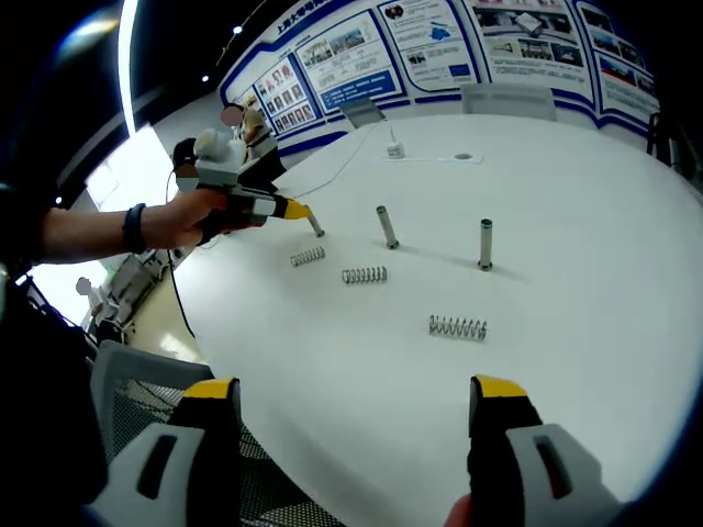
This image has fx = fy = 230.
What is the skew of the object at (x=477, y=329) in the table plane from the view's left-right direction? 23 deg
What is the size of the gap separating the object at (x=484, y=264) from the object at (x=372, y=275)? 10 cm
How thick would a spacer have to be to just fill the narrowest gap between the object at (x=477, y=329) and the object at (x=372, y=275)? 7 cm
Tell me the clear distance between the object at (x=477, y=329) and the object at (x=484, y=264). 6 cm
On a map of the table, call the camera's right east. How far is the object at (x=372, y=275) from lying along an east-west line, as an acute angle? 8 deg
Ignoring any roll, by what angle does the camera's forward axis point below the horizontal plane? 39 deg
